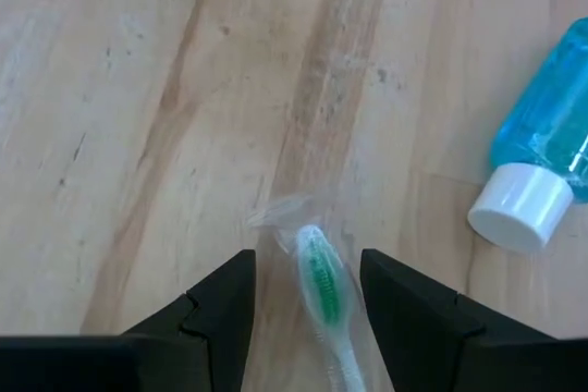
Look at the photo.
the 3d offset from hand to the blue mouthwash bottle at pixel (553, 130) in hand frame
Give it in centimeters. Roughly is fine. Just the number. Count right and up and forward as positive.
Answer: [8, 4, 1]
